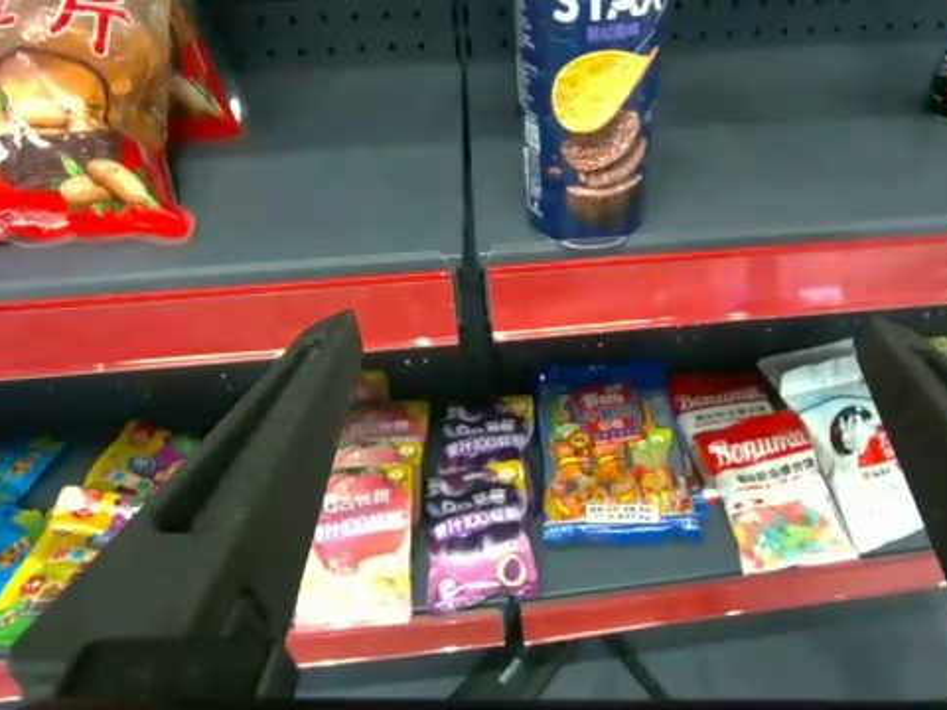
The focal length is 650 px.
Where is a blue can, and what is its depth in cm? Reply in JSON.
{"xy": [586, 38], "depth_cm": 26.8}
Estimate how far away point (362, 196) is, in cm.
38.2
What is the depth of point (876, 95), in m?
0.48
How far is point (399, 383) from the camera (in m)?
0.79
